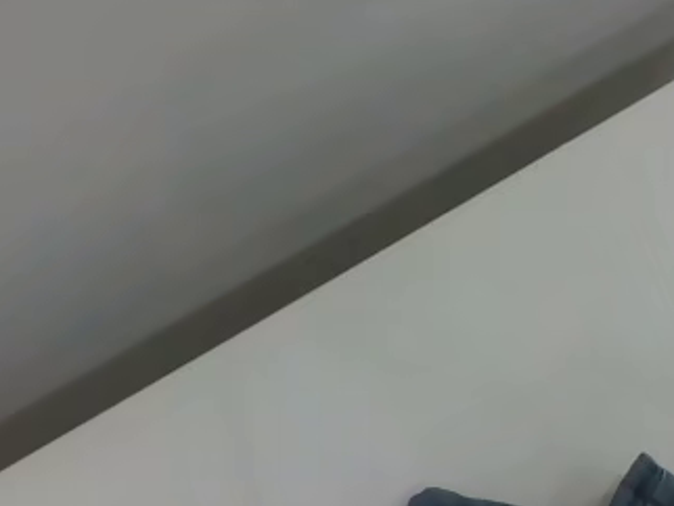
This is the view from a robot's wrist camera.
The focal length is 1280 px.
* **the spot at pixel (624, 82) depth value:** 790 mm
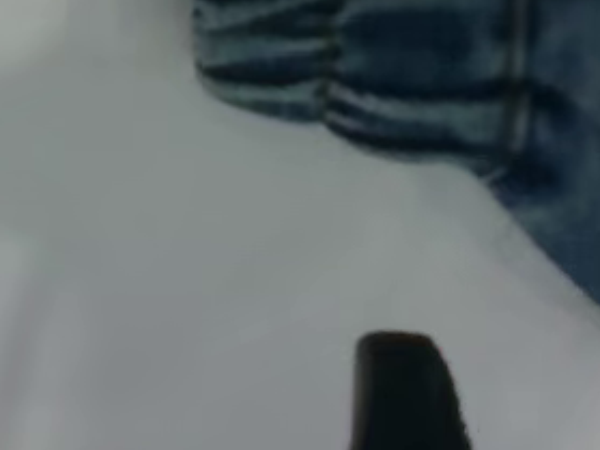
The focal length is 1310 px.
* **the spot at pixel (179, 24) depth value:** 175 mm
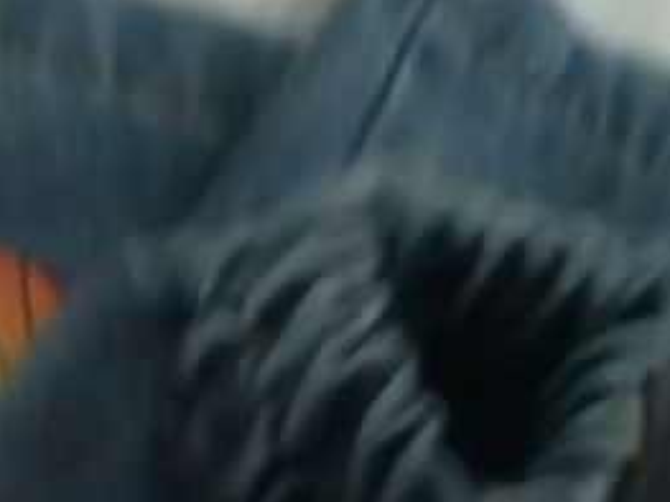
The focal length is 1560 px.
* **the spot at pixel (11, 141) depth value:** 225 mm
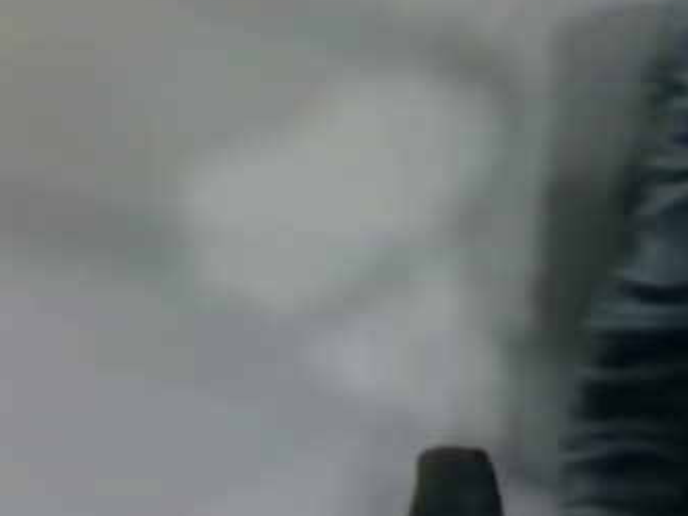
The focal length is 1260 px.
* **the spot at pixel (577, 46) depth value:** 180 mm
